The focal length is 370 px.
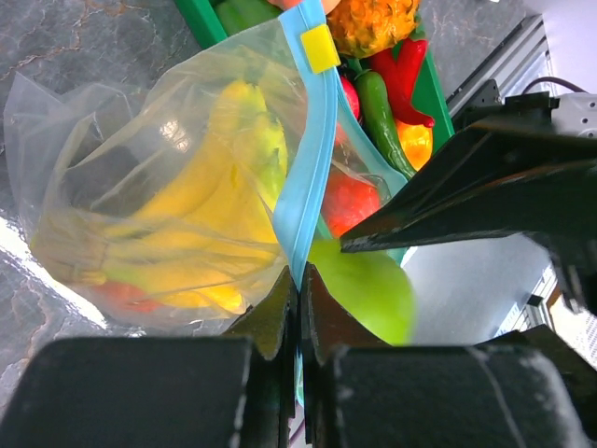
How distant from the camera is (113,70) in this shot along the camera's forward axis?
0.305 metres

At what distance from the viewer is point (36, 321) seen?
299 mm

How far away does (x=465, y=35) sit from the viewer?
567 mm

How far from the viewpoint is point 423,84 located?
452mm

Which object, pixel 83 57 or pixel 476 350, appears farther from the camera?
pixel 83 57

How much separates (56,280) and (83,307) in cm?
3.3

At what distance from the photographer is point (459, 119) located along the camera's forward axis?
1.882ft

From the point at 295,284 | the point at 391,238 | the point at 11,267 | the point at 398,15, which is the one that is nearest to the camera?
the point at 295,284

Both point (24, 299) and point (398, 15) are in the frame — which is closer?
point (24, 299)

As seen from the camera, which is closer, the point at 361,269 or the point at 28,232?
the point at 361,269

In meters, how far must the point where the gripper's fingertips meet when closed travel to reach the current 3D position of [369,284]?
0.043

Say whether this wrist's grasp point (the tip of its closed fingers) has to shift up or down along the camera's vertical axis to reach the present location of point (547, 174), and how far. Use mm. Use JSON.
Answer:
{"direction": "up", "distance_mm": 33}

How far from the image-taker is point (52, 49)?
0.921 ft

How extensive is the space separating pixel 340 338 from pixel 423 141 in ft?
1.362

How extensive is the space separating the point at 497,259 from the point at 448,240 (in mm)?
666

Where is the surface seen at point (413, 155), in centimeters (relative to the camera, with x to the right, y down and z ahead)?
(13.4, -8.5, 44.5)

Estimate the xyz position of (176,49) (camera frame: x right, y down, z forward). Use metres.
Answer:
(-0.116, -0.160, 0.332)

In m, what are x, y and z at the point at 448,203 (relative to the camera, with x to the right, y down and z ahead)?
(0.052, -0.008, 0.133)

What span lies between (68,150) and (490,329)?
77.3cm

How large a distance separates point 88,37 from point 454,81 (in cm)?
49.8

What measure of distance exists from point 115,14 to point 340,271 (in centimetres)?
29.2

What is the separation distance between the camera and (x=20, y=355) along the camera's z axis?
29.7 cm

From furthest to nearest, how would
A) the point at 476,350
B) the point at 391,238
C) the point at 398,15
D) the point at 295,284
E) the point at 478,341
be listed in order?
the point at 478,341 > the point at 398,15 > the point at 391,238 > the point at 295,284 > the point at 476,350

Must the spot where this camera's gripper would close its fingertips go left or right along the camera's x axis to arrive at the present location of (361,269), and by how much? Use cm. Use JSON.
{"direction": "right", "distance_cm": 3.0}

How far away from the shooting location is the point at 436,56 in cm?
53.3

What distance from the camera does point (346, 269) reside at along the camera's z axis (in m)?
0.174

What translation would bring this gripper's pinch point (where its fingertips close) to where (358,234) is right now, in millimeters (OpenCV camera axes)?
(26, -14, 17)
